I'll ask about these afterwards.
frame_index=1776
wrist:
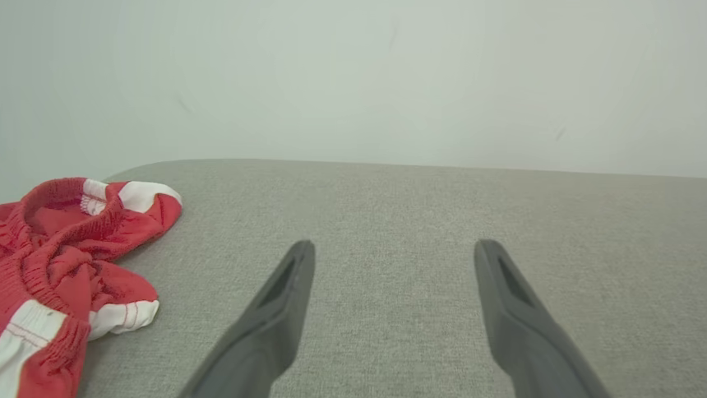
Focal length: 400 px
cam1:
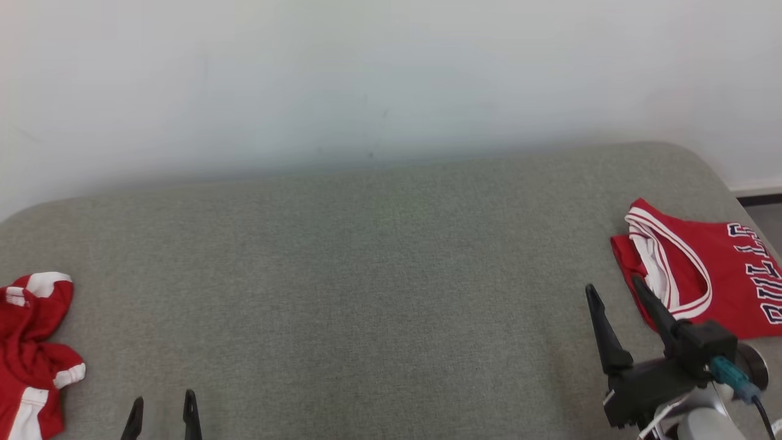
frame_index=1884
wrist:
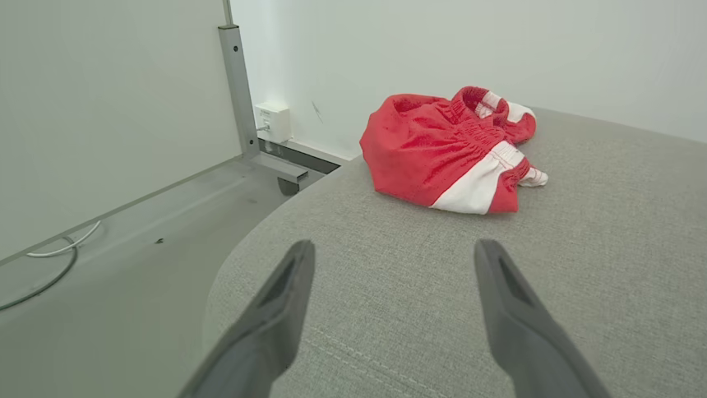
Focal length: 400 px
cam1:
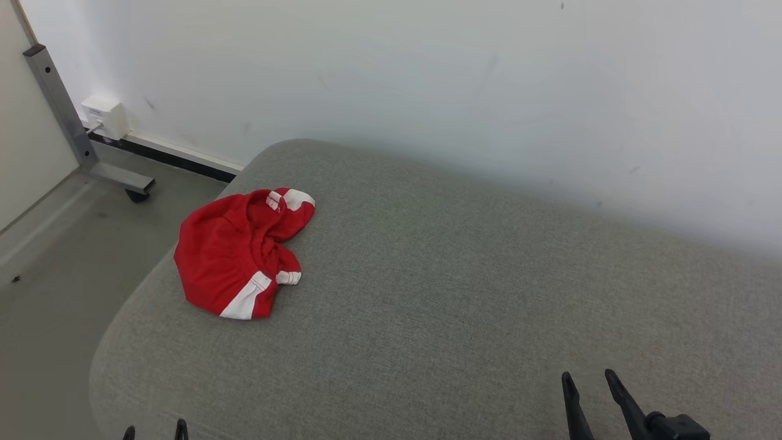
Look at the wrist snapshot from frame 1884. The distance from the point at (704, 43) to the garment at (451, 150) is 53.1 centimeters.
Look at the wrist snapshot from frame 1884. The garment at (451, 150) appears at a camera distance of 31.8 centimeters.
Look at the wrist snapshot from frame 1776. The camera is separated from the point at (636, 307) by 22.9 centimeters.
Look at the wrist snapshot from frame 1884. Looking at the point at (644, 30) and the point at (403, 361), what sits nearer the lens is the point at (403, 361).
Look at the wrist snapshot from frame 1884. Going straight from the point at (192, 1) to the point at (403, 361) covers 83.9 centimeters.
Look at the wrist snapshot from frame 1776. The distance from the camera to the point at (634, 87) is 56.0 centimeters.
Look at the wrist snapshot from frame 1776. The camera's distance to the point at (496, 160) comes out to 62.6 centimeters.
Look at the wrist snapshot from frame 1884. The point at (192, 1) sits 82.5 centimeters from the camera.
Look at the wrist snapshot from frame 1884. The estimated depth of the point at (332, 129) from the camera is 103.2 centimeters.
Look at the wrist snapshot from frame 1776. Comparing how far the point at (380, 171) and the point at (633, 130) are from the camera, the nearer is the point at (380, 171).
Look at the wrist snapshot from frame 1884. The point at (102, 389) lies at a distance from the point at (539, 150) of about 64.7 centimeters.
